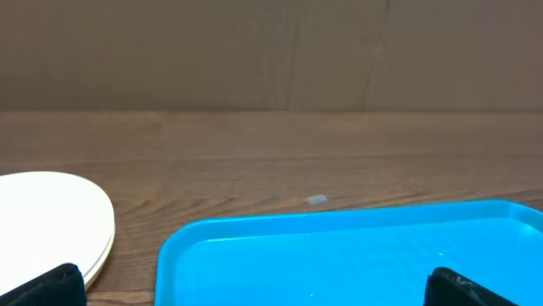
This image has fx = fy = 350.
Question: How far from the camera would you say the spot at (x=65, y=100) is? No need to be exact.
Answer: 563 mm

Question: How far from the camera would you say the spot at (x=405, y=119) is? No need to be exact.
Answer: 648 mm

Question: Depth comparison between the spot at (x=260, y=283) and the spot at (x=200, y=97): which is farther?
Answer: the spot at (x=200, y=97)

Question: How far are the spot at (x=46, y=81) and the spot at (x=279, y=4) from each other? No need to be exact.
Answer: 384 mm

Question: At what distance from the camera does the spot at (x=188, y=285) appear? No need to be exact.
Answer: 288 mm

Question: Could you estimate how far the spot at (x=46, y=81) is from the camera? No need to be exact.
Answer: 541 mm

